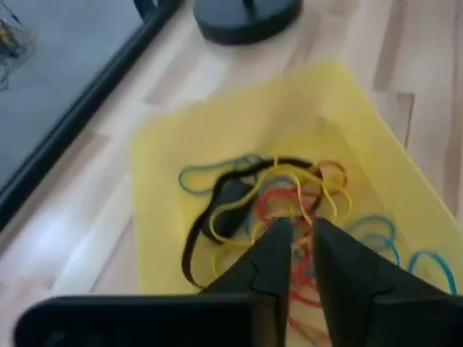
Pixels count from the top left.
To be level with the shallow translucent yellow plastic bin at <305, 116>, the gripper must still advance 20.9 cm.
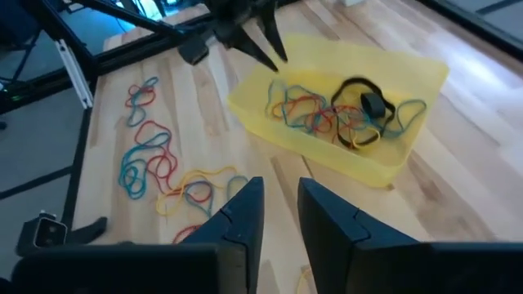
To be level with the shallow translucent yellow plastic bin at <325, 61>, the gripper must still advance 39.4 cm.
